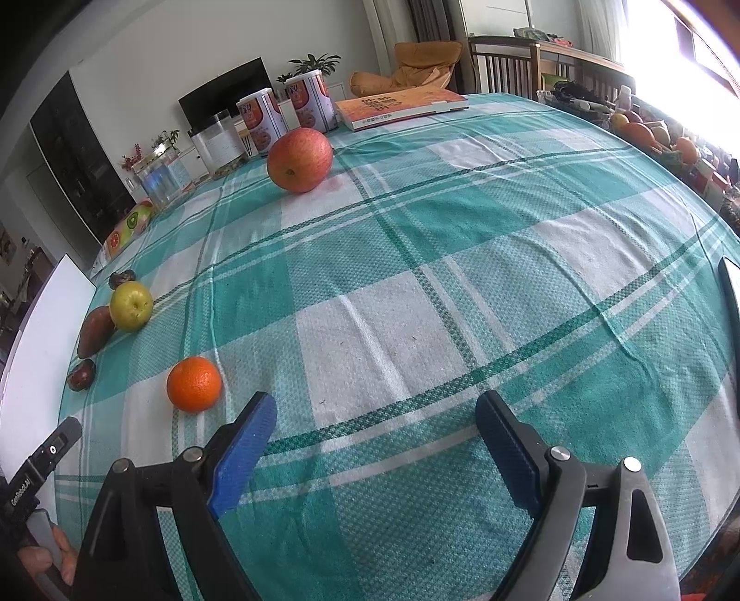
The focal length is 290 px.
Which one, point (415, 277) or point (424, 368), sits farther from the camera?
point (415, 277)

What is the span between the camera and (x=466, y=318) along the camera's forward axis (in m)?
0.141

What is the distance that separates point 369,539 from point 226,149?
53.8cm

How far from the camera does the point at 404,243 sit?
0.185 metres

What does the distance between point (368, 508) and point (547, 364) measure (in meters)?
0.103

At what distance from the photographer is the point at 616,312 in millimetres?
119

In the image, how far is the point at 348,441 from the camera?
0.117 m

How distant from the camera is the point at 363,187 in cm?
24.4

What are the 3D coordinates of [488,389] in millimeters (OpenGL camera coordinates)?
(51, -32, -117)

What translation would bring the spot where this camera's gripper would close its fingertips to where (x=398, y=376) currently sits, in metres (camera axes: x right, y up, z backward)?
(0.010, 0.009, -0.002)

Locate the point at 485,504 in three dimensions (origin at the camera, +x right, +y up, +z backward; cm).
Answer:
(4.3, -7.3, -8.8)

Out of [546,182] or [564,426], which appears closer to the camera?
[564,426]

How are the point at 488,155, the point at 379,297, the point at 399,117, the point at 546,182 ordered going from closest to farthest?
the point at 379,297
the point at 546,182
the point at 488,155
the point at 399,117

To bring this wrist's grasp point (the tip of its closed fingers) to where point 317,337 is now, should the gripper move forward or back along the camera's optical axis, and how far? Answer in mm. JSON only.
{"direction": "forward", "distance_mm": 24}

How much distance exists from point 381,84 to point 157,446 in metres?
2.097

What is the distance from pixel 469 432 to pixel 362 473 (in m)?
0.048

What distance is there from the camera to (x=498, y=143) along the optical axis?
259 mm

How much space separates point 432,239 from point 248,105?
1.310ft

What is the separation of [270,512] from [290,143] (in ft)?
0.926

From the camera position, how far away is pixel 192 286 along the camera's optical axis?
8.58 inches

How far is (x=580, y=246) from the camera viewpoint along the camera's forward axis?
152 millimetres

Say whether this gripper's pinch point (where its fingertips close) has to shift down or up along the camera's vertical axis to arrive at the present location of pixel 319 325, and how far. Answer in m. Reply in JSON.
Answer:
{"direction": "up", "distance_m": 0.033}

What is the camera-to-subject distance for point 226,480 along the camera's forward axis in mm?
63

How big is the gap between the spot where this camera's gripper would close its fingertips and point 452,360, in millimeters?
39

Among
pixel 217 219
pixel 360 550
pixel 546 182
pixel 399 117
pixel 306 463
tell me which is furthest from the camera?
pixel 399 117

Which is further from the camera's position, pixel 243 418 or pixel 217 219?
pixel 217 219

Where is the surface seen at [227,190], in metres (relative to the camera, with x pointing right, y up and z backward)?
(-0.216, 0.189, -0.348)
